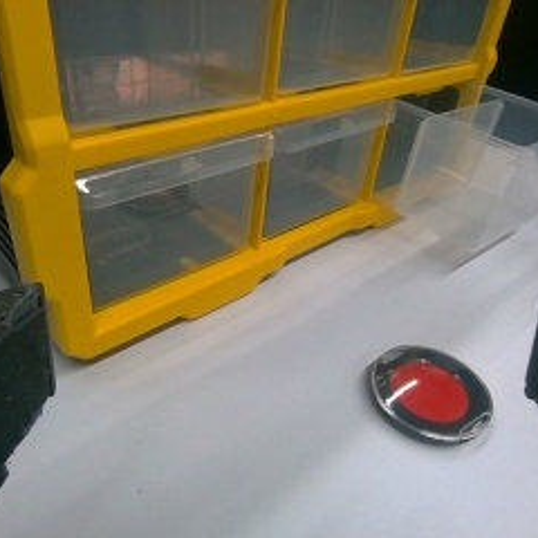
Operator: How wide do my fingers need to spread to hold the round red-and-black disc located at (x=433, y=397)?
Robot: 6.3 centimetres.
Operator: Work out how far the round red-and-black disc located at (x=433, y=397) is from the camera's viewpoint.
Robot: 25.5 centimetres.
